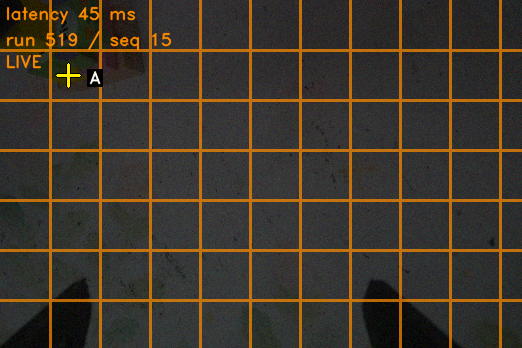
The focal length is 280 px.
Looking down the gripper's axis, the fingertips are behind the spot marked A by 178 mm.
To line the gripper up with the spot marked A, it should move 135 mm left and 21 mm up.
